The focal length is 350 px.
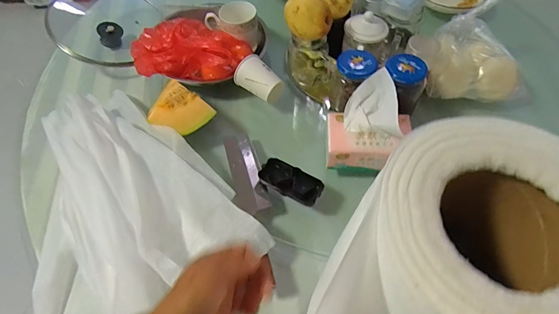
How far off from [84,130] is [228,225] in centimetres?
32.0

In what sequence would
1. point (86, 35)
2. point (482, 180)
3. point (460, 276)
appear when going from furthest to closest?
point (86, 35)
point (482, 180)
point (460, 276)

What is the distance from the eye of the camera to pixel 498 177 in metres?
0.218

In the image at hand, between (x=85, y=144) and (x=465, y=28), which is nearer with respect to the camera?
(x=85, y=144)

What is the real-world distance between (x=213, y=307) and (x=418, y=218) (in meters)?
0.237

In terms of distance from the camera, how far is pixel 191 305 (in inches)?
12.80

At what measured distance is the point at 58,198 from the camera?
1.999 ft

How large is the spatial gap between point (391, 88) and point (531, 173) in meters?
0.431

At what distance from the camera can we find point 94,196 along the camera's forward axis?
1.871 ft

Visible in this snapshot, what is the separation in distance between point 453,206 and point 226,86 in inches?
24.98

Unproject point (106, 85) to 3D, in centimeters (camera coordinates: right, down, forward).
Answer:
(-40.0, -16.4, 82.0)

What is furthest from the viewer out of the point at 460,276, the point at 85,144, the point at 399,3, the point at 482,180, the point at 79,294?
the point at 399,3

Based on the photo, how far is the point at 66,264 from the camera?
1.841 feet

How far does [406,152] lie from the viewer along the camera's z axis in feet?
0.661

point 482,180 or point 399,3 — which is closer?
point 482,180

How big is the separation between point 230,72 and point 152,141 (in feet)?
0.702

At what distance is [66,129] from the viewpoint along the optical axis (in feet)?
2.067

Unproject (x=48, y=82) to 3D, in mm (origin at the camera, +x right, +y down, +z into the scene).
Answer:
(-541, -174, 830)

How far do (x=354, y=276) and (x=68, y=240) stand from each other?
0.550m

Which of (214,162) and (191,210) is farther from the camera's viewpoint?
(214,162)

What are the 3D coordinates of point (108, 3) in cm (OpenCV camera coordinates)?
(-48.5, -43.4, 100.4)

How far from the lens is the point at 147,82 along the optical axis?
2.617 ft

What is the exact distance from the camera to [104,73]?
0.828 metres
